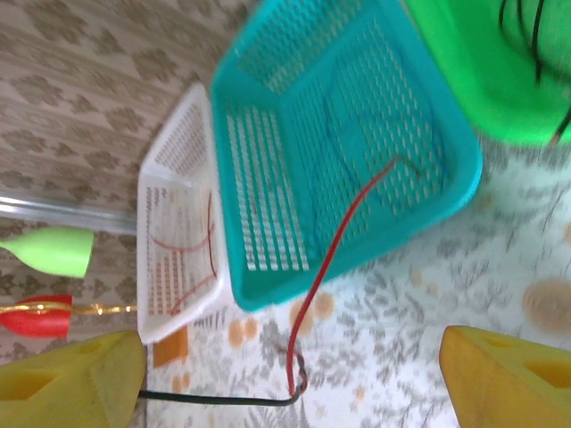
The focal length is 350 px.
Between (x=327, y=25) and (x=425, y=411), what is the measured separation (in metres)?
0.44

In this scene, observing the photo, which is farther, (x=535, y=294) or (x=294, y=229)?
(x=294, y=229)

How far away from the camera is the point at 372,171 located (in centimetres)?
37.9

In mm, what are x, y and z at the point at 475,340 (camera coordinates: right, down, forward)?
(43, 29, 80)

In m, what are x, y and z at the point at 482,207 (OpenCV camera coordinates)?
(0.162, -0.005, 0.289)

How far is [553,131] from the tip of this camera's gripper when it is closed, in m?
0.18

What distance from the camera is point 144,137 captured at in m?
0.69

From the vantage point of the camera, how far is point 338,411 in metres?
0.36

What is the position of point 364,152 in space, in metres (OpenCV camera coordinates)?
(0.086, -0.069, 0.394)

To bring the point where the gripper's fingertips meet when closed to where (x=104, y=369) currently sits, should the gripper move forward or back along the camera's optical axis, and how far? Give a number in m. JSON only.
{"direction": "back", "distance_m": 0.018}

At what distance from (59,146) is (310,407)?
0.65m

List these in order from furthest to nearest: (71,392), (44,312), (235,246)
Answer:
(44,312)
(235,246)
(71,392)

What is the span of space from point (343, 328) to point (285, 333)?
9.7cm

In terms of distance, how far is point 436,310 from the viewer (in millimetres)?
303

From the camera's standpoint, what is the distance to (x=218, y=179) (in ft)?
1.42

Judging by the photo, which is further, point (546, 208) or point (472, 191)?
point (546, 208)

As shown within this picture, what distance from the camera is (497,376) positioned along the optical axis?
0.229 feet

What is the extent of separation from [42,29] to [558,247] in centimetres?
63.8

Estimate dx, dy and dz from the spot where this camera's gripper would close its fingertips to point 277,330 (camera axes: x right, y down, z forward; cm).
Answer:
(-1.6, 11.7, 36.2)

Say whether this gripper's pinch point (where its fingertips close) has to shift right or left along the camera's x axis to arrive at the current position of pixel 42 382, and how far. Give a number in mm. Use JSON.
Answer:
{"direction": "left", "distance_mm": 52}

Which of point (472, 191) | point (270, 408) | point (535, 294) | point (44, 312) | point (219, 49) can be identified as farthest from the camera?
point (44, 312)

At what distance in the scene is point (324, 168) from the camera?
1.438 ft

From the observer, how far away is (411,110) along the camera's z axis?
0.35 m

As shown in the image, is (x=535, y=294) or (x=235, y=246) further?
(x=235, y=246)

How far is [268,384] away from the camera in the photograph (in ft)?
1.48

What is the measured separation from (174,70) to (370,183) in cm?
39.0
